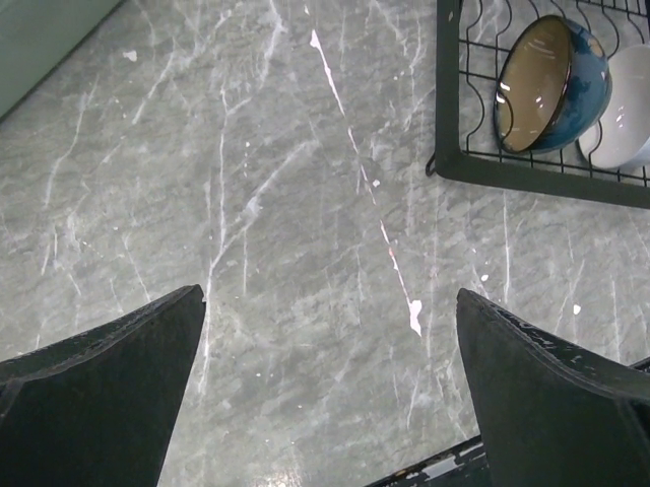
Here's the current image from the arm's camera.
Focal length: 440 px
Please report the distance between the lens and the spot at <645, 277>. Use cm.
45.9 centimetres.

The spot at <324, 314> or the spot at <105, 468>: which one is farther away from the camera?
The spot at <324, 314>.

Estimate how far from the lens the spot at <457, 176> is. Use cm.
40.4 centimetres.

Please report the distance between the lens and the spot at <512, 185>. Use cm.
41.4 centimetres.

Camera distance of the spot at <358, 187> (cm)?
42.5 centimetres.

